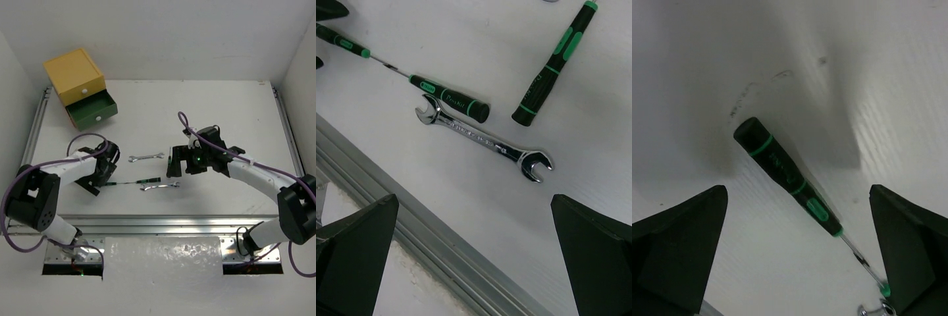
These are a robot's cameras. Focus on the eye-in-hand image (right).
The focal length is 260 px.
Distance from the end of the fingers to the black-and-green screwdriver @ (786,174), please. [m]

0.011 m

